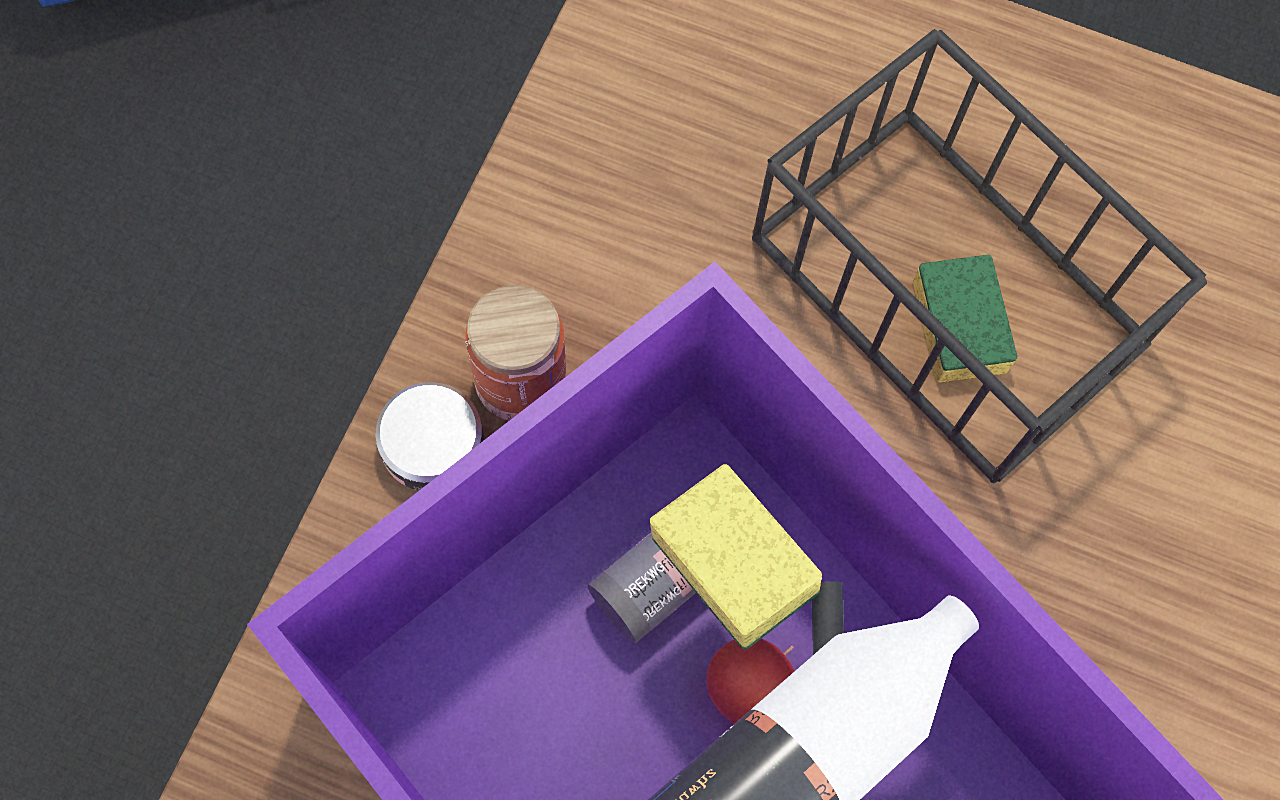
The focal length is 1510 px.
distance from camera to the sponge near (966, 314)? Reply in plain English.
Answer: Maybe 126 centimeters.
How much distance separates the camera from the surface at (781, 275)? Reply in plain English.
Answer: The depth is 130 centimeters.
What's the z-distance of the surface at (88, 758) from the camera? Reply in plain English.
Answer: Close to 202 centimeters.
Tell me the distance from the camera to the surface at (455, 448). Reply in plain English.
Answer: Somewhere near 121 centimeters.
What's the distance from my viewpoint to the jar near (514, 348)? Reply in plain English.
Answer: Close to 115 centimeters.
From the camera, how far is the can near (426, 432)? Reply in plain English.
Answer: 121 centimeters, roughly.
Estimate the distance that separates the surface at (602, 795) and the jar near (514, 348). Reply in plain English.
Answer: Around 35 centimeters, point to point.
